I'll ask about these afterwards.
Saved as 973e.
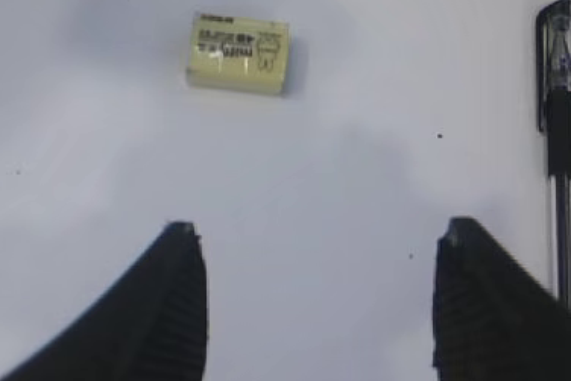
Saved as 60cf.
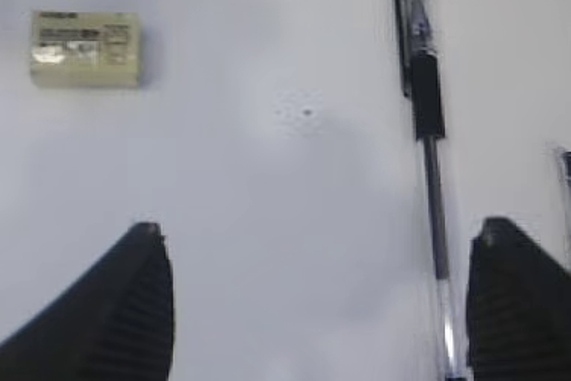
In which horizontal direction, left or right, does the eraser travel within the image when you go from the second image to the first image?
Right
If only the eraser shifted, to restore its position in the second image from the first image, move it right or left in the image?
Left
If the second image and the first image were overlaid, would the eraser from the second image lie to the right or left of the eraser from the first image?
Left
